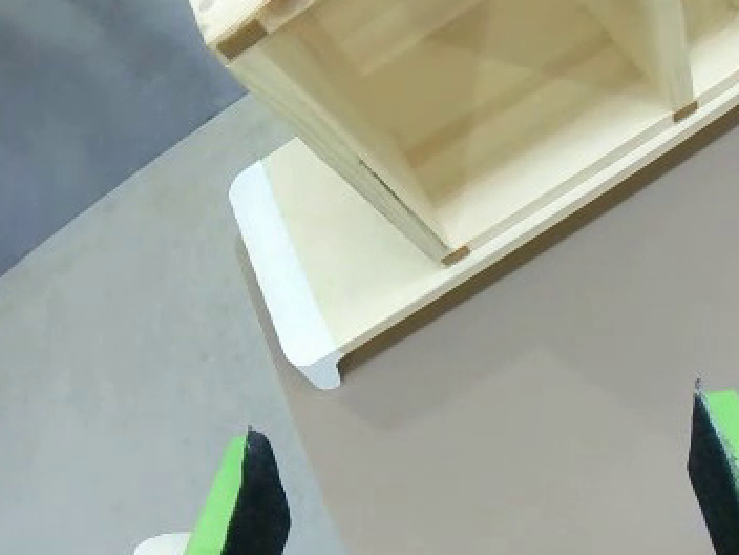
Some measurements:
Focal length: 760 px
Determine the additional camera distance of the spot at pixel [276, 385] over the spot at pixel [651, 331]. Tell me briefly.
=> Approximately 1.10m.
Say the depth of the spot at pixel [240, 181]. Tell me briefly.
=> 0.64m or so.
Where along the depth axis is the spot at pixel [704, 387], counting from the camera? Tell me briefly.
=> Roughly 0.48m.
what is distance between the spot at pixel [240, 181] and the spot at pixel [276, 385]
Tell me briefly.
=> 1.03m
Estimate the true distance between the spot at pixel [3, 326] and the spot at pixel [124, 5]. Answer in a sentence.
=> The distance is about 1.11m.
